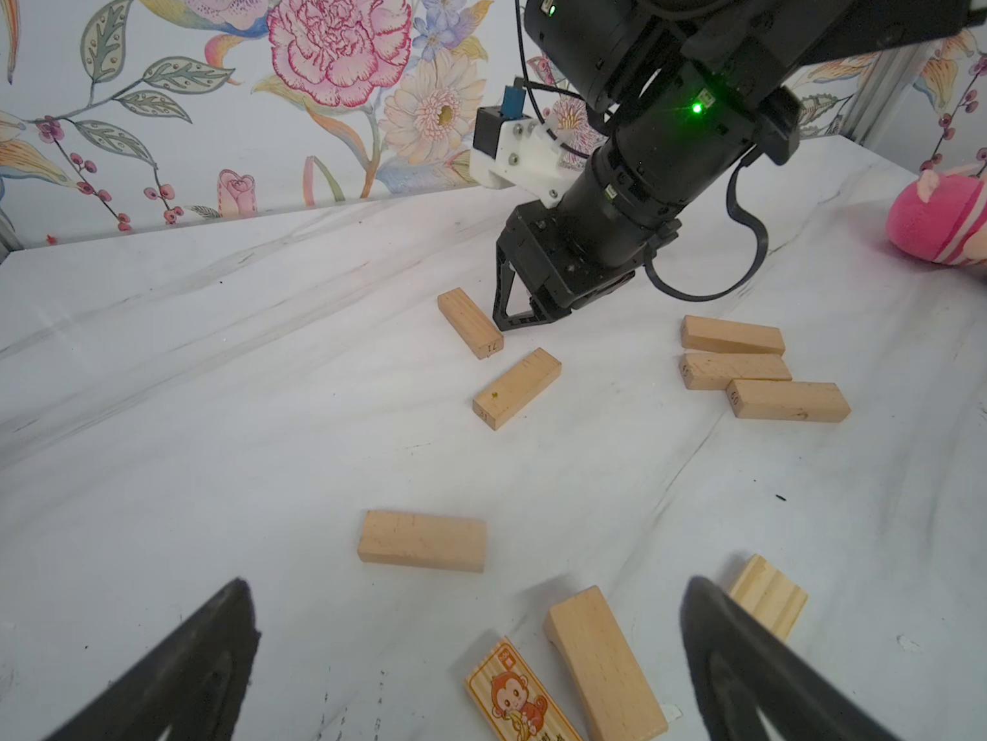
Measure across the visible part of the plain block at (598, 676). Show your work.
Real span ≈ 3.0 cm
Edge pixels: (576, 687), (635, 658)
Span in the image = √((635 − 576)² + (687 − 658)²) = 66 px
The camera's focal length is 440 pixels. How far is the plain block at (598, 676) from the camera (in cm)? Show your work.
Depth = focal length × real span ÷ span in the image = 440 × 3.0 ÷ 66 = 20.0 cm
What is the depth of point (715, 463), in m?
0.30
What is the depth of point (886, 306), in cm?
40.3
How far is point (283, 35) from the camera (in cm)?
47.1
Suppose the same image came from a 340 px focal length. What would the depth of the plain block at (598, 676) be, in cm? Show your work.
Depth = focal length × real span ÷ span in the image = 340 × 3.0 ÷ 66 = 15.5 cm
